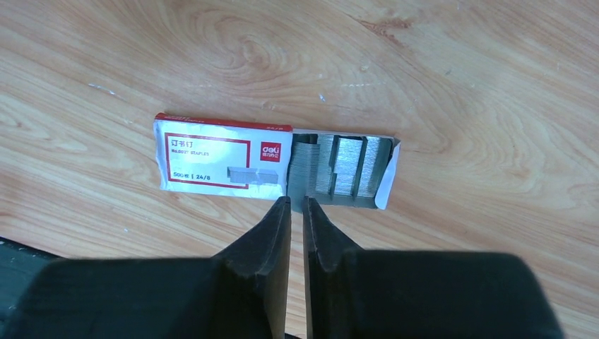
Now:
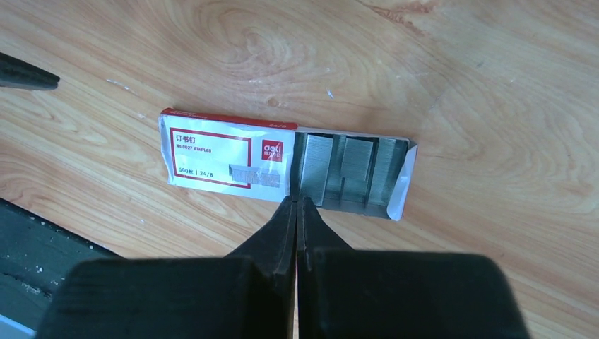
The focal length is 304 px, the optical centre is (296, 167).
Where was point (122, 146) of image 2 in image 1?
[105, 153]
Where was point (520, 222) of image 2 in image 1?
[479, 203]
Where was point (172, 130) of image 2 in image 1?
[168, 135]
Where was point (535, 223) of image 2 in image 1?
[490, 203]
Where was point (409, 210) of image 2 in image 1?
[390, 199]
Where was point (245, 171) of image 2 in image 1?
[244, 172]
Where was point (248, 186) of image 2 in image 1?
[246, 187]
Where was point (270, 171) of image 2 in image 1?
[268, 172]
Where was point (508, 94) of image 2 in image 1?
[470, 97]
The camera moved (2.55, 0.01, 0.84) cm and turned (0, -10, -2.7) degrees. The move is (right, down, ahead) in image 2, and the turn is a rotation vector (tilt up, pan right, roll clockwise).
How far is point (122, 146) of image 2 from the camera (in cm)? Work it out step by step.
In image 1: (105, 153)
Lens distortion: small
With the camera's turn undone = (105, 153) rotated by (0, 10, 2.7) degrees = (173, 147)
Shift in x = 173 − 122 = 51 px
Pixels from centre = 173 − 296 = -123 px
Depth = (focal length × move right − pixels from centre × move ahead) ÷ shift = (304 × 2.55 − (-123) × 0.84) ÷ 51 = (775.2 − (-103.32)) ÷ 51 = 878.52 ÷ 51 = 17.2 cm
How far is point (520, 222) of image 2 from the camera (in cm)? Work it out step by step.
In image 1: (479, 203)
Lens distortion: small
With the camera's turn undone = (479, 203) rotated by (0, 10, 2.7) degrees = (558, 219)
Shift in x = 558 − 520 = 38 px
Pixels from centre = 558 − 296 = 262 px
Depth = (focal length × move right − pixels from centre × move ahead) ÷ shift = (304 × 2.55 − 262 × 0.84) ÷ 38 = (775.2 − 220.08) ÷ 38 = 555.12 ÷ 38 = 14.6 cm
